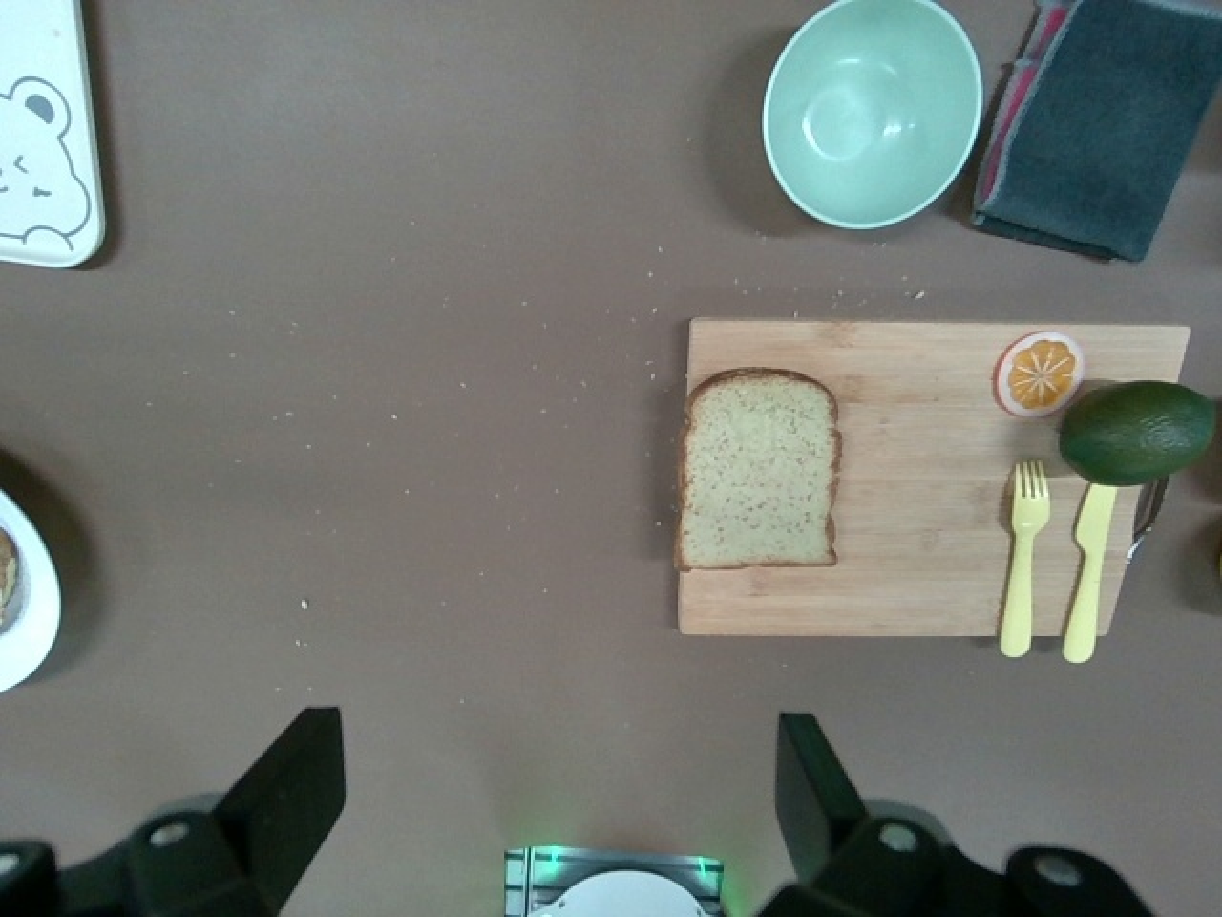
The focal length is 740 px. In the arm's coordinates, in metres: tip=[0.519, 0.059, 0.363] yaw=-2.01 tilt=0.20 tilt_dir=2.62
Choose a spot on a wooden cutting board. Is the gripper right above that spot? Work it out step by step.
Wooden cutting board: at (930, 444)
Where the gripper would land: (603, 382)
Gap right in the image: about 0.225 m
Gap up in the image: about -0.041 m
Image right, in the arm's axes = (cos(yaw), sin(yaw)) = (cos(-2.01), sin(-2.01)) = (-0.425, -0.905)
Image up, in the arm's axes = (-sin(yaw), cos(yaw)) = (0.905, -0.425)
Move = gap right * image right + gap up * image up = 0.225 * (-0.425, -0.905) + (-0.041) * (0.905, -0.425) = (-0.133, -0.186) m
Goal = tip + move = (0.519, 0.059) + (-0.133, -0.186) = (0.386, -0.127) m
Distance to move = sqrt((-0.133)^2 + (-0.186)^2) = 0.229 m
Lined up (within 0.02 m)? 0.229 >= 0.02, so no
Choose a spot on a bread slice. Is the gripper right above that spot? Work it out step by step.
Bread slice: at (760, 438)
Where the gripper would land: (603, 382)
Gap right in the image: about 0.104 m
Gap up in the image: about -0.032 m
Image right, in the arm's axes = (cos(yaw), sin(yaw)) = (cos(-2.01), sin(-2.01)) = (-0.425, -0.905)
Image up, in the arm's axes = (-sin(yaw), cos(yaw)) = (0.905, -0.425)
Move = gap right * image right + gap up * image up = 0.104 * (-0.425, -0.905) + (-0.032) * (0.905, -0.425) = (-0.073, -0.081) m
Goal = tip + move = (0.519, 0.059) + (-0.073, -0.081) = (0.446, -0.022) m
Distance to move = sqrt((-0.073)^2 + (-0.081)^2) = 0.109 m
Lined up (within 0.02 m)? 0.109 >= 0.02, so no
